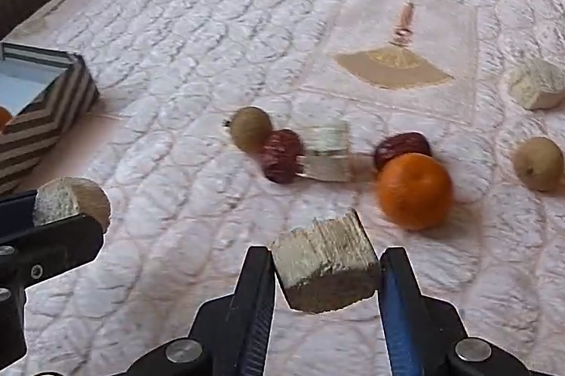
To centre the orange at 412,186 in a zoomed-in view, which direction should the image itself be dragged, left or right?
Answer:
left
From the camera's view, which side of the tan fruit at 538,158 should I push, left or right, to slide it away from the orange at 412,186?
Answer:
left
